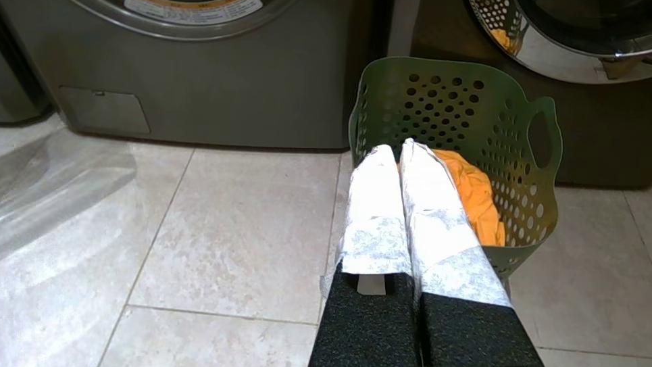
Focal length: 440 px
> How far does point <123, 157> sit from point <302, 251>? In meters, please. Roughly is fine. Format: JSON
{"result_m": 0.47}
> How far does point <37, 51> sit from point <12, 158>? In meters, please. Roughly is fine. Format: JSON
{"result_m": 0.27}
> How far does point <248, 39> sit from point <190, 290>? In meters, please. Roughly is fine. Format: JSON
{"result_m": 0.47}
